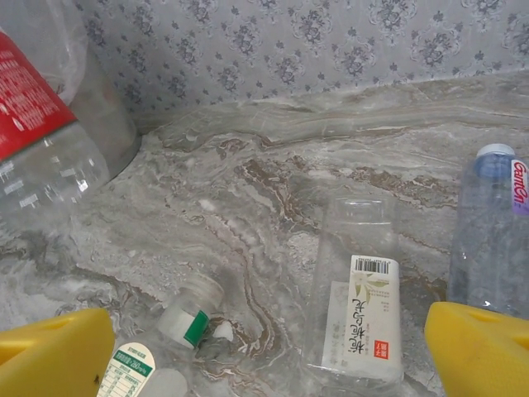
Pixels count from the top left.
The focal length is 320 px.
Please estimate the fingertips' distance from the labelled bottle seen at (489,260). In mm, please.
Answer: The fingertips are 272 mm from the labelled bottle seen at (489,260).
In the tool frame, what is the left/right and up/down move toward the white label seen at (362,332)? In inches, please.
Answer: The sideways and vertical offset from the gripper's axis to the white label seen at (362,332) is 2.6 in to the right and 4.3 in down.
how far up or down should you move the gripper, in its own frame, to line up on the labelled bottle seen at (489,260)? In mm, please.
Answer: The TCP, moving up or down in the tool frame to center on the labelled bottle seen at (489,260), needs to go 97 mm down.
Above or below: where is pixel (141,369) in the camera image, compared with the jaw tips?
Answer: In the camera image, pixel (141,369) is below the jaw tips.
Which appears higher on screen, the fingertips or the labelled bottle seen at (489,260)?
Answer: In the image, the labelled bottle seen at (489,260) appears higher than the fingertips.
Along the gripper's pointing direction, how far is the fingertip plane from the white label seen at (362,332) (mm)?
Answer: 94 mm forward.
